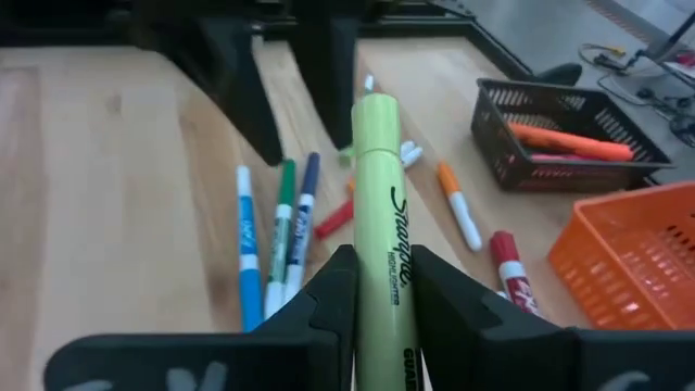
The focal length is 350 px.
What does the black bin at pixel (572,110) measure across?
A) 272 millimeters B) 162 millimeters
B
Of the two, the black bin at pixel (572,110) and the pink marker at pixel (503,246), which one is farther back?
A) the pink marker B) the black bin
B
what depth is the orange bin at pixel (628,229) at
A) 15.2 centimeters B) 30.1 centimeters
B
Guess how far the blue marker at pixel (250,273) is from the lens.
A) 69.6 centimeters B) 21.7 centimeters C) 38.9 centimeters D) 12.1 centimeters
B
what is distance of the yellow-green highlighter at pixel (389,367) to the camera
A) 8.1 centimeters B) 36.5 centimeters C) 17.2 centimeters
A
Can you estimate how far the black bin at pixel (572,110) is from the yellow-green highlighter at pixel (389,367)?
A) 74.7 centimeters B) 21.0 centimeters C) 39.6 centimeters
C
